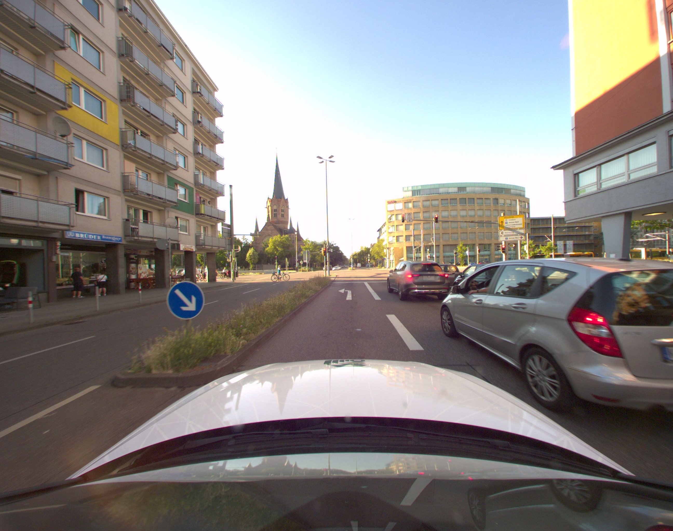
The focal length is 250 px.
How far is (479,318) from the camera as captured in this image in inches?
151

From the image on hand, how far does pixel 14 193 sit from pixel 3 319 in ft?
20.8

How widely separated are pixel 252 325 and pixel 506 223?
2690 cm

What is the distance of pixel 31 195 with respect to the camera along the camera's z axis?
1158 centimetres

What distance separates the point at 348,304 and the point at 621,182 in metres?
17.3

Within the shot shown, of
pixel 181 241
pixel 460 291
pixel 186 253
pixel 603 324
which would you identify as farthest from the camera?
pixel 186 253

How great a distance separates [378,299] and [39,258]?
15.9 m

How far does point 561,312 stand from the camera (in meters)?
2.50

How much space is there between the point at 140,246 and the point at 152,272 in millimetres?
5609

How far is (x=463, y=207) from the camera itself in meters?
77.1

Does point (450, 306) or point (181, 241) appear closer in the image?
point (450, 306)

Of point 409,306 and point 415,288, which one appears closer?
point 409,306

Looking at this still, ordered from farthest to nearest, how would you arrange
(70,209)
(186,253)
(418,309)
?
1. (186,253)
2. (70,209)
3. (418,309)

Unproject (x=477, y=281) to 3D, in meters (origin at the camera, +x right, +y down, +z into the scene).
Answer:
(2.53, 0.33, 4.66)

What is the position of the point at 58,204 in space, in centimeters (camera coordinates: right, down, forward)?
(-1370, -282, 1220)

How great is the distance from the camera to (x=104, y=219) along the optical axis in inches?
576

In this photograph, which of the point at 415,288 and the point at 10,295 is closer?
the point at 415,288

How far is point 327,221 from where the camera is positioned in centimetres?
3051

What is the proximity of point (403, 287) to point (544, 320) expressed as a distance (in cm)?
726

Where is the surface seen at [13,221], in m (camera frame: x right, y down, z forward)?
(-12.93, -1.67, 9.94)

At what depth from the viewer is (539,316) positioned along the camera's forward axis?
2746 millimetres

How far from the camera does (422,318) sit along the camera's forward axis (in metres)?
6.85

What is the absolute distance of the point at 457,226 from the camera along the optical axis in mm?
77283
